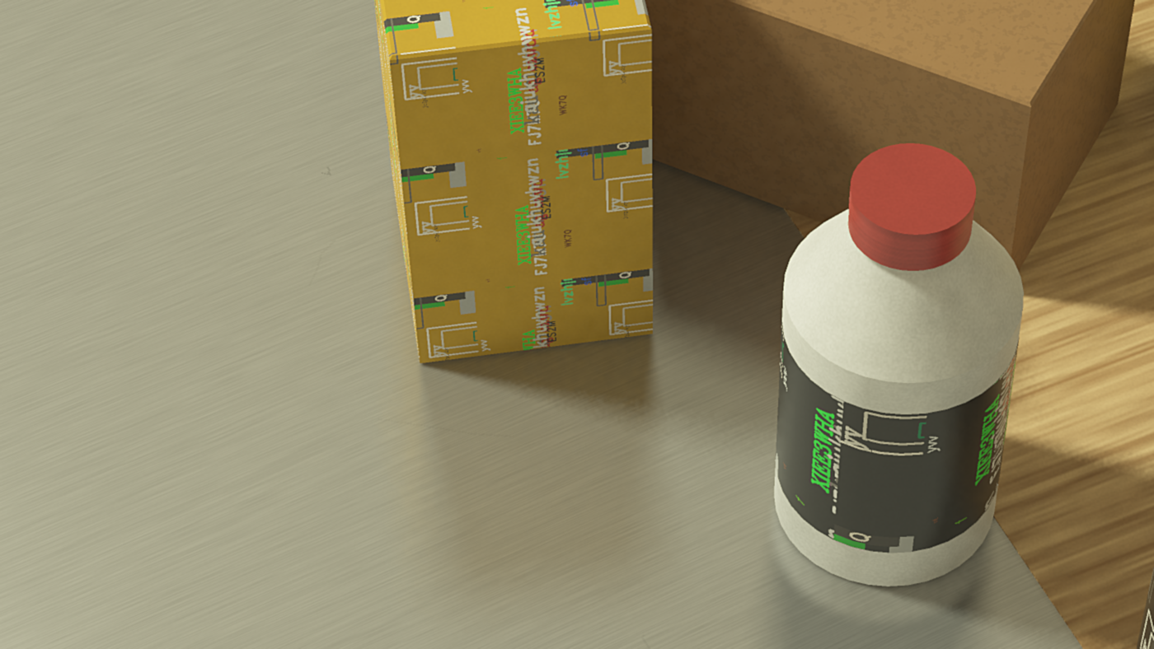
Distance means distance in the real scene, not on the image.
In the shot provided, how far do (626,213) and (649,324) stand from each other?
4.8 cm

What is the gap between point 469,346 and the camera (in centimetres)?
82.9

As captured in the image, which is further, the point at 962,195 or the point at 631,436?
the point at 631,436

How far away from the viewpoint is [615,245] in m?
0.805

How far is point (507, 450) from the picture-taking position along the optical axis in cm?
81.1

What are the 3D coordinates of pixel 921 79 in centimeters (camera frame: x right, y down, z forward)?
(9.4, -6.7, 79.9)

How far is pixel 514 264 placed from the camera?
2.643 ft

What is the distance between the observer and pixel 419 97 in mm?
752

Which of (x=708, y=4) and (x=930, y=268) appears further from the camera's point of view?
(x=708, y=4)

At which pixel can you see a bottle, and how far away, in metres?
(896, 375), 0.713 metres

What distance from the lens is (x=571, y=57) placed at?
74.9 centimetres

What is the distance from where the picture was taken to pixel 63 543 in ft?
2.605

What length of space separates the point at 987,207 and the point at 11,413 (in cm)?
27.9

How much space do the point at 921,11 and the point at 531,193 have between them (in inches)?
4.77

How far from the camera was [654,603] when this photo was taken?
2.548 feet

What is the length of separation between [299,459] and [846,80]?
0.184 m

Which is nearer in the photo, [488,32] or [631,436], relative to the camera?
[488,32]

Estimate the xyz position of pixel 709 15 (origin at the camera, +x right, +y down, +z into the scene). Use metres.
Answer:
(0.037, -0.087, 0.823)
